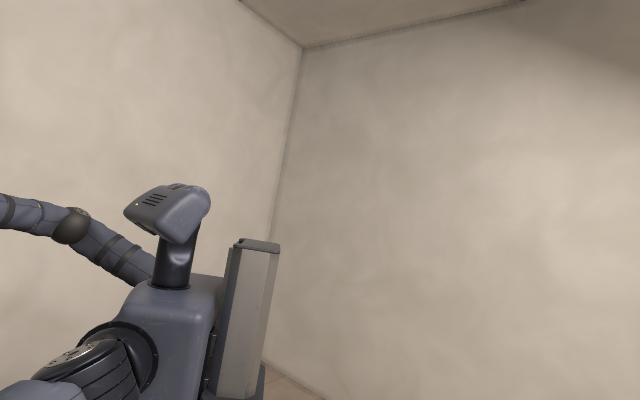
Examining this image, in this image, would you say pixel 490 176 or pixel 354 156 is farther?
pixel 354 156

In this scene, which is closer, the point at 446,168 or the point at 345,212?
the point at 446,168

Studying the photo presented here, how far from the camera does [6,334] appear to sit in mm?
1610

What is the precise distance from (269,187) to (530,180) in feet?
6.156

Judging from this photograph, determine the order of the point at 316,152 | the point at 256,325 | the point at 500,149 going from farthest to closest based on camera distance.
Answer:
the point at 316,152 > the point at 500,149 > the point at 256,325

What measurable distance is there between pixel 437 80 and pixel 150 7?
179.4cm

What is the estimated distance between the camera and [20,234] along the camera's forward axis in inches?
63.30

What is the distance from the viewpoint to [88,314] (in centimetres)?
187.5

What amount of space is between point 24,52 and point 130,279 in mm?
1441

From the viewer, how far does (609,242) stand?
1550 millimetres

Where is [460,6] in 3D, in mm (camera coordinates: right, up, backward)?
(863, 1189, -2053)

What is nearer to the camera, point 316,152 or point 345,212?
point 345,212

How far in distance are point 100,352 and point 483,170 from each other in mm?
1963

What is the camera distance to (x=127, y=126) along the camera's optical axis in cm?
192.2

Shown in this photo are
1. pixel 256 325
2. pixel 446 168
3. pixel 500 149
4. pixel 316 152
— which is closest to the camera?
pixel 256 325

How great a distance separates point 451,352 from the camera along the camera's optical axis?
1.894 m

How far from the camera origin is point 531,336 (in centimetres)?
168.1

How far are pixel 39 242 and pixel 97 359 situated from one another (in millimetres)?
1672

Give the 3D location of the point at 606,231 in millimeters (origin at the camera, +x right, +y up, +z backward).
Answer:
(1339, -147, -1562)

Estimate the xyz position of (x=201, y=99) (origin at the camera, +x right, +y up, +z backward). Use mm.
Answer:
(-801, 680, -2260)

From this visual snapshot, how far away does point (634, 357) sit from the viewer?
1.450 metres

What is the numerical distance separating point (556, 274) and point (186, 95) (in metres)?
2.351

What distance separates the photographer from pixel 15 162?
156.4 cm
